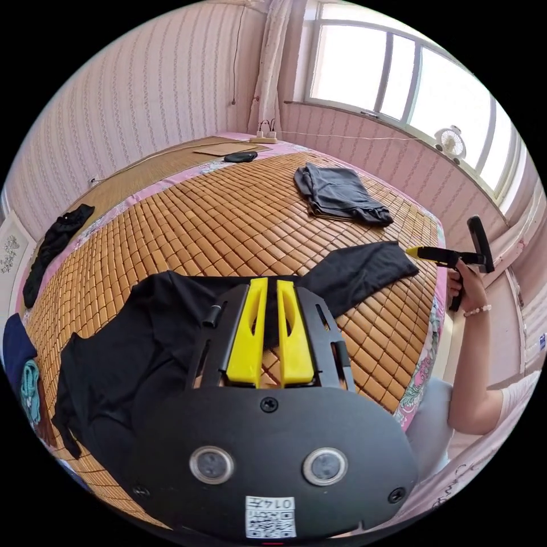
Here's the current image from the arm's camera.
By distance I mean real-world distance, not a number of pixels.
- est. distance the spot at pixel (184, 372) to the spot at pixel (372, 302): 12.0 in
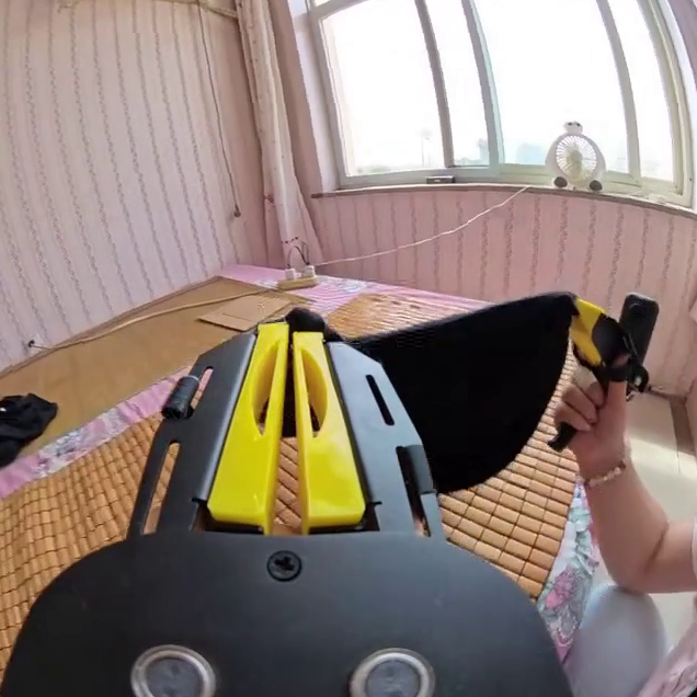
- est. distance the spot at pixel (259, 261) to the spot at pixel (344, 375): 82.5 in
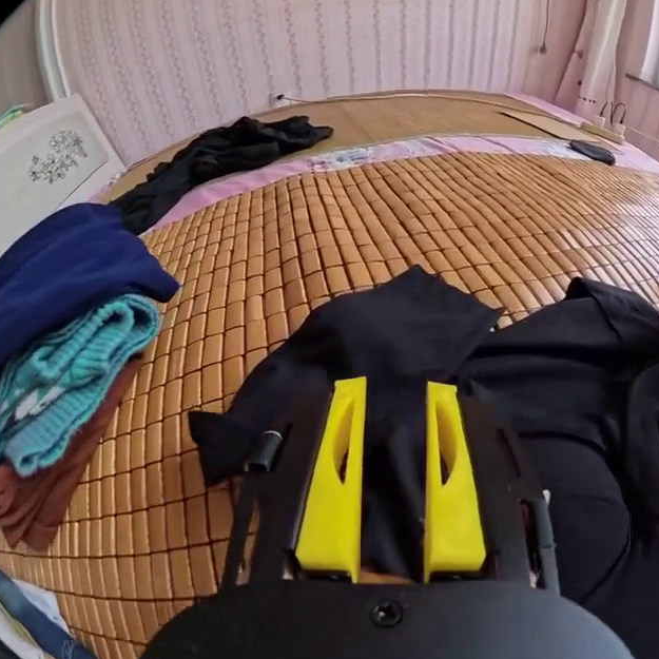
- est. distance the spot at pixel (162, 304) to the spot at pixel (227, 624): 16.1 in
